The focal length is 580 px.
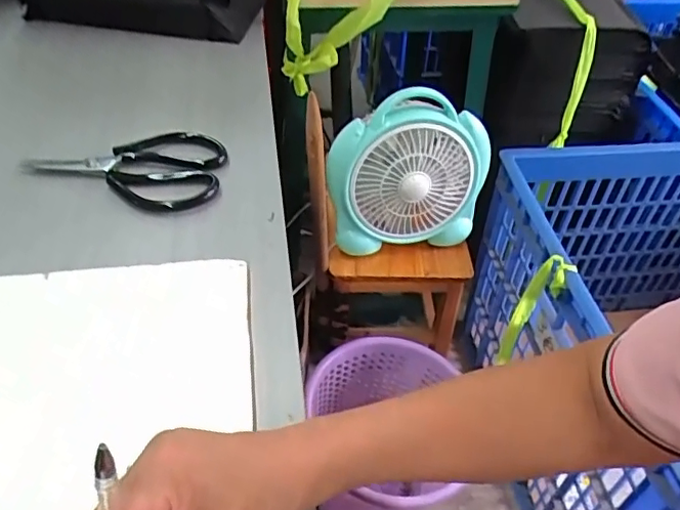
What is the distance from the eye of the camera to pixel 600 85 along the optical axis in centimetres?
113.1

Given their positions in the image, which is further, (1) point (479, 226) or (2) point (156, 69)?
(1) point (479, 226)

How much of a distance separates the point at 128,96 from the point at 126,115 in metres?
0.031

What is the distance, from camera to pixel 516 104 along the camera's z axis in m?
1.132

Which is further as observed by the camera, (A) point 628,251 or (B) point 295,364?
(A) point 628,251

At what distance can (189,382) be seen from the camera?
38.6 centimetres

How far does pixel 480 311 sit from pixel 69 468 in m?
0.960

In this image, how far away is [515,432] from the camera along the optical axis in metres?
0.349

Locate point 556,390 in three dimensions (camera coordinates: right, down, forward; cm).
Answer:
(14.0, 8.7, 37.2)

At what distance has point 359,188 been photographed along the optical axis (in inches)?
32.32

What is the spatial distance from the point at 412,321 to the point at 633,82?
668 millimetres

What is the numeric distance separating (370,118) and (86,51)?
36.9 centimetres

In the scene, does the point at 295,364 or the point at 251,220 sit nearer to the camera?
the point at 295,364

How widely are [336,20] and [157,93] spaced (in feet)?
1.009

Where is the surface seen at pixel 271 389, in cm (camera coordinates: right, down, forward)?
(-4.6, 9.1, 38.9)

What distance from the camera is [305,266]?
1.300 meters

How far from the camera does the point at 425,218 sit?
2.857 ft

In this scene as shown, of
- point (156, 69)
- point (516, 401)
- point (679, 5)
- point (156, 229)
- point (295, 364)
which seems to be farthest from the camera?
point (679, 5)

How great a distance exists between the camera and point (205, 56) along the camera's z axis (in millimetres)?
673

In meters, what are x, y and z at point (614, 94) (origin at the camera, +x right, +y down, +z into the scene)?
(0.552, -0.322, 1.159)

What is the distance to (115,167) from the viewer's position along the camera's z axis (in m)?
0.534

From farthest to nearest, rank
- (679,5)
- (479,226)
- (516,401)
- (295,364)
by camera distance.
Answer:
(679,5), (479,226), (295,364), (516,401)

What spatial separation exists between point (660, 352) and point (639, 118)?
39.91 inches
